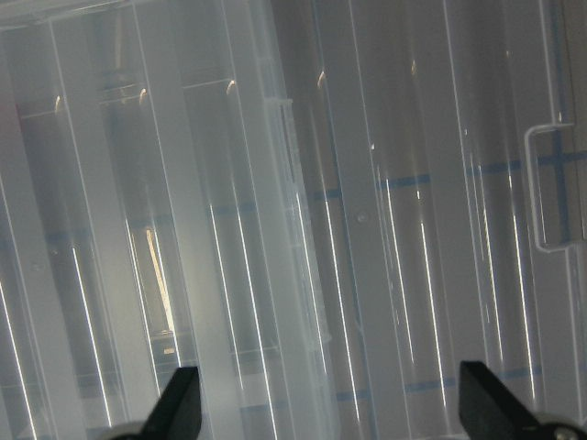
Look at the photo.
- Give me the range from the camera to the point at 488,286.
- Roughly 48.3 cm.
- How far from the camera would you say the point at 333,121 is?
- About 46.8 cm from the camera.
- Could you estimate how far the point at 364,402 is from the camera?
- Roughly 50.0 cm from the viewpoint.
- Checking: how far is the point at 376,379 from my camera right now?
- 49.7 cm, roughly.
- Depth estimate for the point at 405,324, please.
- 49.0 cm.
- Camera-to-point at 423,126 range?
- I'd estimate 46.7 cm.
- Can you tell how far the point at 545,248 is from the camera?
- 47.7 cm.
